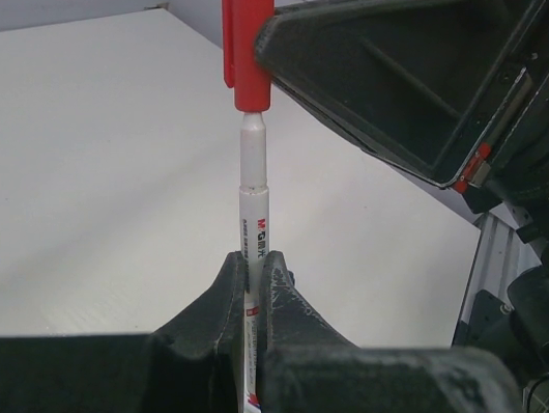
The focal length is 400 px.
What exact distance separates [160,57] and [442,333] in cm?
57.5

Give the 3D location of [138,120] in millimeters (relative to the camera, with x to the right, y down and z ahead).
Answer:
(-177, -111, 522)

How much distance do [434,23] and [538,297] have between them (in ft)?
1.13

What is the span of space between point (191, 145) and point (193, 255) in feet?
0.58

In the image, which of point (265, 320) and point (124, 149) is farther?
point (124, 149)

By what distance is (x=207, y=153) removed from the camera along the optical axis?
53.0cm

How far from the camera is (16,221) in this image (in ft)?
1.20

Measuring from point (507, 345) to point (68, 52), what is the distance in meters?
0.66

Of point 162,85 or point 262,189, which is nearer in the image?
point 262,189

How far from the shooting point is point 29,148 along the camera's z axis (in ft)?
1.40

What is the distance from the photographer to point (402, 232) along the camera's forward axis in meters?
0.57

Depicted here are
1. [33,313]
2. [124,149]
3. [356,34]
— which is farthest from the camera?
[124,149]

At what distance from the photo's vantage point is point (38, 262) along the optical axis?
34.9 cm

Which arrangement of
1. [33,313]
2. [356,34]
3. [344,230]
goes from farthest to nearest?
1. [344,230]
2. [33,313]
3. [356,34]

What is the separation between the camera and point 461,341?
0.47 meters

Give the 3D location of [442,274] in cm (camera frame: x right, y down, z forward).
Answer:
(22.6, 9.1, 53.9)

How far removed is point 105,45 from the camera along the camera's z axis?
2.019 feet

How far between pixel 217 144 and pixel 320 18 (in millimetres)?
446

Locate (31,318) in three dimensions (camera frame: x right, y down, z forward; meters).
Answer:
(-0.190, 0.087, 0.317)

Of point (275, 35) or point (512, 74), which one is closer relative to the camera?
point (275, 35)

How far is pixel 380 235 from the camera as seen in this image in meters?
0.55

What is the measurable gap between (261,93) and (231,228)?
1.138 ft

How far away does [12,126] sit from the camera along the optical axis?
43.9cm
